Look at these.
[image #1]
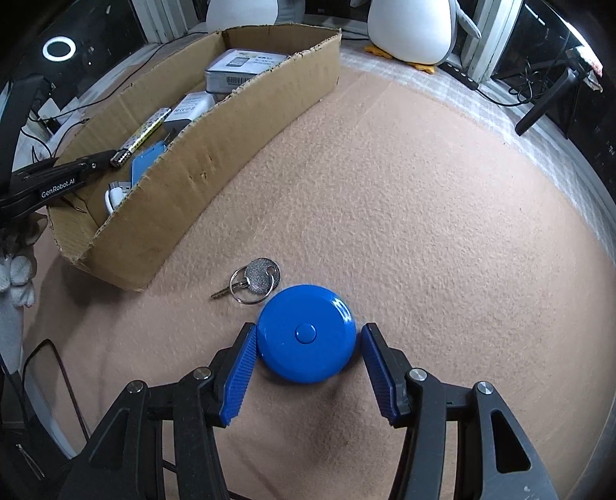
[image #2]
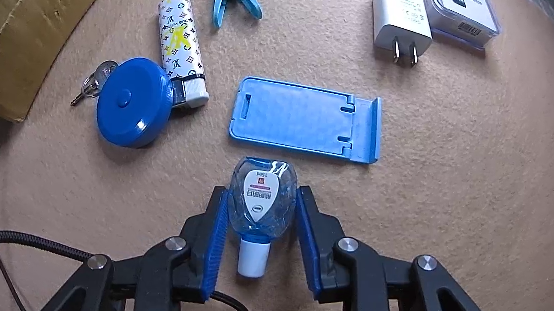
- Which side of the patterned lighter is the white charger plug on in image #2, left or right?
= right
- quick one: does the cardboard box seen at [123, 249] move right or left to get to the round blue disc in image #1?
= right
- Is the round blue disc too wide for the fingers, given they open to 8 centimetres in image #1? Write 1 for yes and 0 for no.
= 0
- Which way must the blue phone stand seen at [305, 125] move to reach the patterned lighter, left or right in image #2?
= left
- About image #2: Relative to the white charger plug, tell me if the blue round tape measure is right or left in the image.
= left
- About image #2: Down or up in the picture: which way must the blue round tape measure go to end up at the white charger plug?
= up
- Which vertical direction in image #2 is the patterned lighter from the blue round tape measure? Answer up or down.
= up
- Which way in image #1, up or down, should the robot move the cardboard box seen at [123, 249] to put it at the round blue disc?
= down
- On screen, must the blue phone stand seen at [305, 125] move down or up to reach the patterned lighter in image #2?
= up
